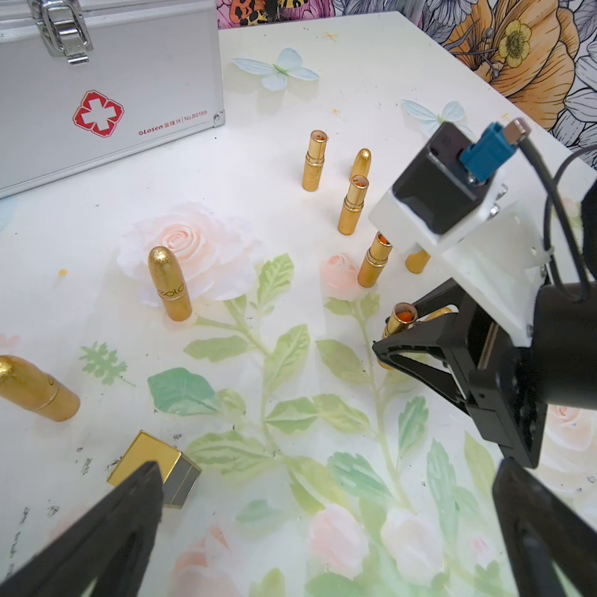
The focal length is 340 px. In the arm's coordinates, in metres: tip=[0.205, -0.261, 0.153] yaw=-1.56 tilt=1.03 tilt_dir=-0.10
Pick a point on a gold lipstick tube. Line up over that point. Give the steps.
Gold lipstick tube: pixel (354, 197)
Spot straight below the gripper: (291, 500)
Offset right in the picture ≈ 0.040 m
Offset up in the picture ≈ 0.228 m
Picture right, in the arm's axes = (cos(yaw), sin(yaw)) = (cos(-1.56), sin(-1.56)) = (0.011, -1.000)
Picture up, in the arm's axes = (-sin(yaw), cos(yaw)) = (1.000, 0.011)
Move = offset right × picture right + offset up × picture up = 0.040 × (0.011, -1.000) + 0.228 × (1.000, 0.011) = (0.228, -0.037) m
New position = tip + move = (0.205, -0.261) + (0.228, -0.037) = (0.433, -0.298) m
Length of the move = √(0.228² + (-0.037)²) = 0.231 m
Lined up already (within 0.02 m)? 0.231 ≥ 0.02, so no
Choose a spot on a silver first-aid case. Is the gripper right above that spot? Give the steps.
Silver first-aid case: pixel (14, 92)
Spot straight below the gripper: (291, 500)
Offset right in the picture ≈ -0.228 m
Offset up in the picture ≈ 0.242 m
Picture right, in the arm's axes = (cos(yaw), sin(yaw)) = (cos(-1.56), sin(-1.56)) = (0.011, -1.000)
Picture up, in the arm's axes = (-sin(yaw), cos(yaw)) = (1.000, 0.011)
Move = offset right × picture right + offset up × picture up = -0.228 × (0.011, -1.000) + 0.242 × (1.000, 0.011) = (0.239, 0.231) m
New position = tip + move = (0.205, -0.261) + (0.239, 0.231) = (0.444, -0.030) m
Length of the move = √(0.239² + 0.231²) = 0.332 m
Lined up (within 0.02 m)? 0.332 ≥ 0.02, so no
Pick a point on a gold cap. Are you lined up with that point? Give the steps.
Gold cap: pixel (17, 380)
Spot straight below the gripper: (291, 500)
Offset right in the picture ≈ -0.149 m
Offset up in the picture ≈ 0.047 m
Picture right, in the arm's axes = (cos(yaw), sin(yaw)) = (cos(-1.56), sin(-1.56)) = (0.011, -1.000)
Picture up, in the arm's axes = (-sin(yaw), cos(yaw)) = (1.000, 0.011)
Move = offset right × picture right + offset up × picture up = -0.149 × (0.011, -1.000) + 0.047 × (1.000, 0.011) = (0.045, 0.150) m
New position = tip + move = (0.205, -0.261) + (0.045, 0.150) = (0.250, -0.111) m
Length of the move = √(0.045² + 0.150²) = 0.157 m
Lined up (within 0.02 m)? 0.157 ≥ 0.02, so no
